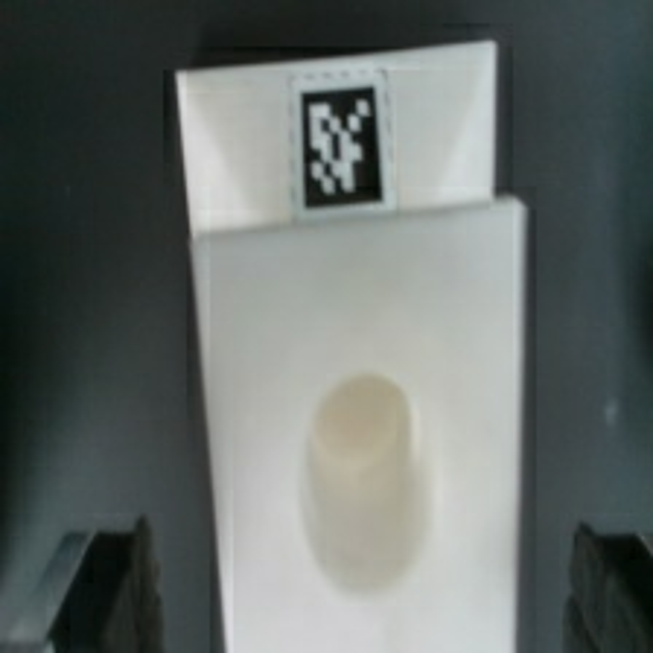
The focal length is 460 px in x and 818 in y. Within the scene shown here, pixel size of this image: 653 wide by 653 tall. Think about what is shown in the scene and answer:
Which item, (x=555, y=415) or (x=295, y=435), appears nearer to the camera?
(x=295, y=435)

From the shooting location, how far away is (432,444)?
0.276 ft

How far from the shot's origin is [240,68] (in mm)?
125

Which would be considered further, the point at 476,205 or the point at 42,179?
the point at 42,179

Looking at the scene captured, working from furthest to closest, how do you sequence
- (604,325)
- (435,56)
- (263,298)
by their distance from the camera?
1. (604,325)
2. (435,56)
3. (263,298)

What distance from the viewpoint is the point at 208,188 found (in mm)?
128

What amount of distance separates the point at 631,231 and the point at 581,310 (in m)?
0.02

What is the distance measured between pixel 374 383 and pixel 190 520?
97 millimetres

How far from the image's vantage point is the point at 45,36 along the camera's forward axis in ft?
0.43

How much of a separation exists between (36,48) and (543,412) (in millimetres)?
168

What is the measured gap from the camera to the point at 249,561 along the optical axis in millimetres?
85

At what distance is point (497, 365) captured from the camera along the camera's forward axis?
0.08 m

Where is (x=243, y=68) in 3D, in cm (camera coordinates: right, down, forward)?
(-2.4, -3.9, 12.5)

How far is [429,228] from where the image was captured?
7.8 cm

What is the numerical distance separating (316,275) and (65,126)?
9.7cm

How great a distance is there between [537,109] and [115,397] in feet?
0.46

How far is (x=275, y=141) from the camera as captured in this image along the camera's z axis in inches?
4.91

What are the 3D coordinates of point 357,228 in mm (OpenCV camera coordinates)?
(4, -9, 77)

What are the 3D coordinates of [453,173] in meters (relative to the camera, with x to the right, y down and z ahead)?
(0.034, -0.023, 0.129)

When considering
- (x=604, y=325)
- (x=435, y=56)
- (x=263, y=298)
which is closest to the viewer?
(x=263, y=298)

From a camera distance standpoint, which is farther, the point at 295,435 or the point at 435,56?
the point at 435,56

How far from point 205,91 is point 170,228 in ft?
0.09

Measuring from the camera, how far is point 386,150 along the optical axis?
0.12 meters
